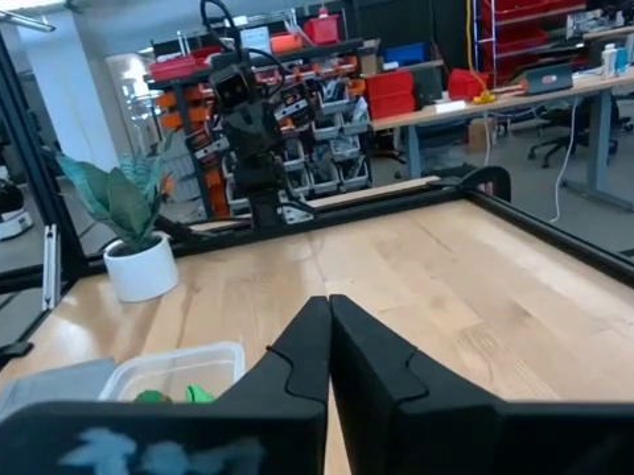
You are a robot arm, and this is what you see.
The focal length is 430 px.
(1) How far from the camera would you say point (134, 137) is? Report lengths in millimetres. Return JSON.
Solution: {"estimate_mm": 4406}
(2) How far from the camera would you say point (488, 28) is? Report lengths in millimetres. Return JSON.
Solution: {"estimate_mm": 3826}
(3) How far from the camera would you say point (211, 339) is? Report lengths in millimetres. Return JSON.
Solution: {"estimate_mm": 482}
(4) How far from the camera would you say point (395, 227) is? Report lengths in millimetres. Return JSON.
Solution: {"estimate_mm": 703}
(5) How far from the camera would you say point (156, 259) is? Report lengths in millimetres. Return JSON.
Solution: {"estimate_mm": 596}
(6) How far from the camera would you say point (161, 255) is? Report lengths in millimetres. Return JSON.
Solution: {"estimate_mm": 603}
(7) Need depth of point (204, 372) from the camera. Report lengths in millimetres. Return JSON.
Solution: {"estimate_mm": 377}
